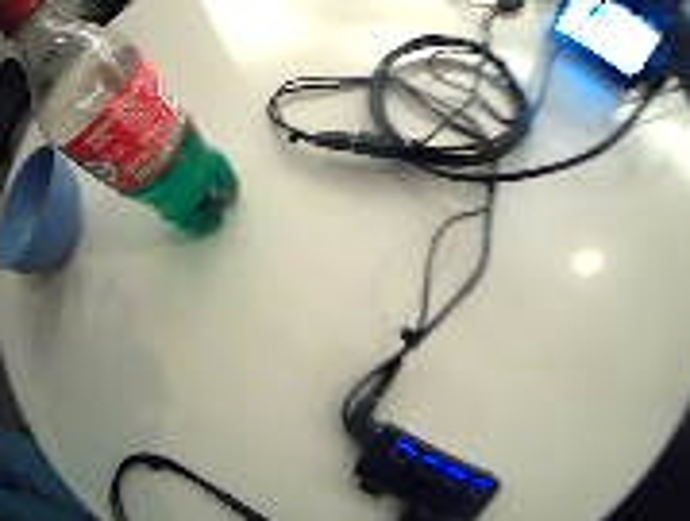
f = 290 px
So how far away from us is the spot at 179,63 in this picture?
32.0 centimeters or so.
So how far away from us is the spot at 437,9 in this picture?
27.8 centimeters or so.
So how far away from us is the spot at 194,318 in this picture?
22.7 centimeters or so.
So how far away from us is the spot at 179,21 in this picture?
35.7 centimeters or so.
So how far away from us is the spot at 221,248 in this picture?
23.9 centimeters or so.
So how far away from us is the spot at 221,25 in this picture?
33.3 centimeters or so.
